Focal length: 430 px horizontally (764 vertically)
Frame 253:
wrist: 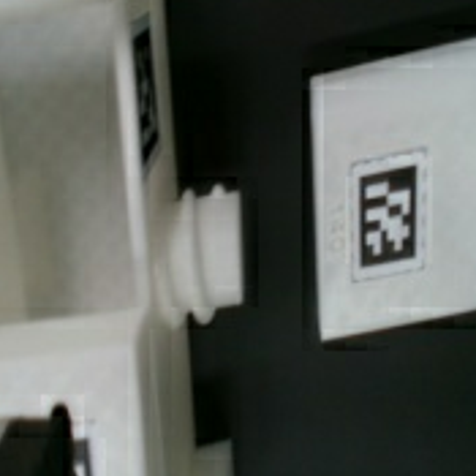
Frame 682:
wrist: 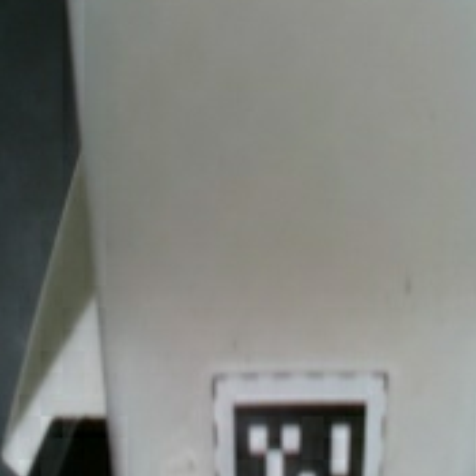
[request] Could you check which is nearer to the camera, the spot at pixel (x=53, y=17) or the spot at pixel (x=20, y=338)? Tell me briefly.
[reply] That's the spot at pixel (x=53, y=17).
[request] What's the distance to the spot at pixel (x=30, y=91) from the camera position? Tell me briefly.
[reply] Roughly 8.5 in from the viewpoint.
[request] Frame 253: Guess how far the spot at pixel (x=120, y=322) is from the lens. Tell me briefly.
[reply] It's roughly 4.6 in from the lens.
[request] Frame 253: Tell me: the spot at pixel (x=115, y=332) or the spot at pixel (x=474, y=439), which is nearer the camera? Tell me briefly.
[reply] the spot at pixel (x=115, y=332)
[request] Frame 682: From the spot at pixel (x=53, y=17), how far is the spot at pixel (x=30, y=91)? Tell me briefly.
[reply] My estimate is 0.9 in.
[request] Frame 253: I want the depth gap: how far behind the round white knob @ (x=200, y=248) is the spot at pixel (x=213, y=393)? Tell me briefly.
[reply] It's 2.1 in deeper.
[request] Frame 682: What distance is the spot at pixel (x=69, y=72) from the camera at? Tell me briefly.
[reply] Somewhere near 8.5 in.
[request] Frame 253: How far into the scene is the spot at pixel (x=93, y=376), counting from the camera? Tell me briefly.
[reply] It's roughly 4.6 in from the lens.
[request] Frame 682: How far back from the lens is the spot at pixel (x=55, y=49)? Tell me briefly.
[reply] Somewhere near 8.4 in.
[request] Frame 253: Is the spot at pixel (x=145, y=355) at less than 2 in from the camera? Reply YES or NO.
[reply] NO
